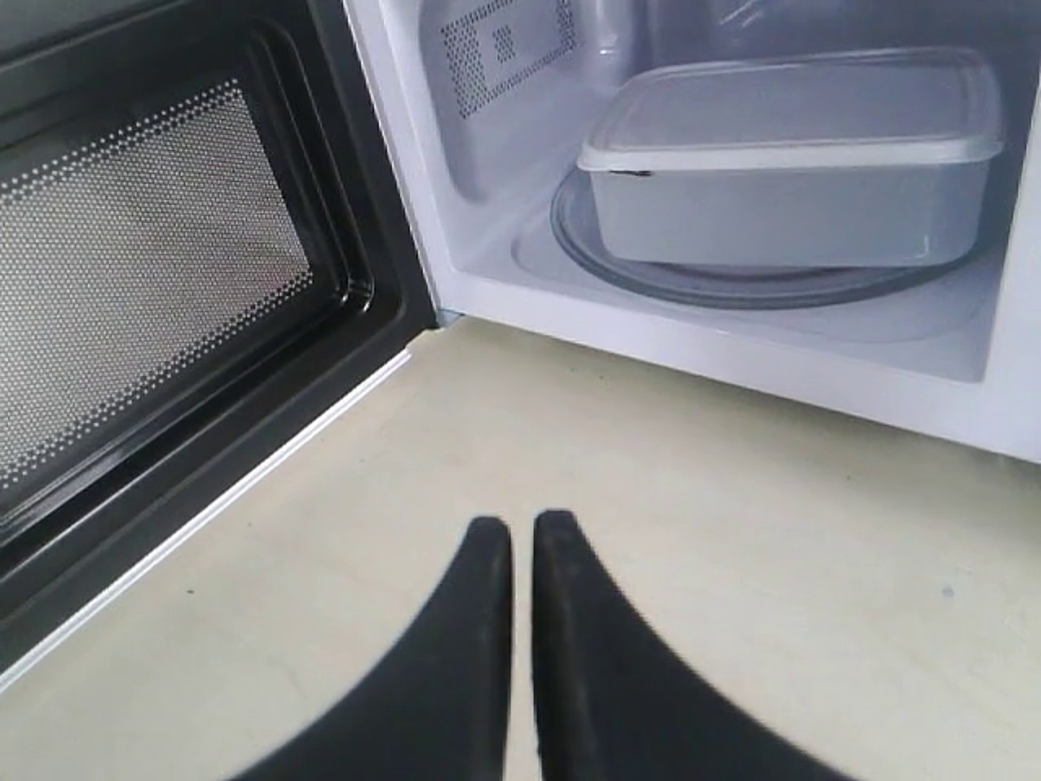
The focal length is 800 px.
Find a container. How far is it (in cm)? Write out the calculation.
Pixel: (848, 158)
Endpoints: (581, 157), (994, 157)
Size in the image = 994 − 581 = 413 px
True size ≈ 17.5 cm
Distance = focal length × true size ÷ size in the image = 800 × 17.5 ÷ 413 = 33.9 cm
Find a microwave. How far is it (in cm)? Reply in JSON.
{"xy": [257, 191], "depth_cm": 39.9}
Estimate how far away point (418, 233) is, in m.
0.438
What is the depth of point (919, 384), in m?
0.334
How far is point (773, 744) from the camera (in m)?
0.062
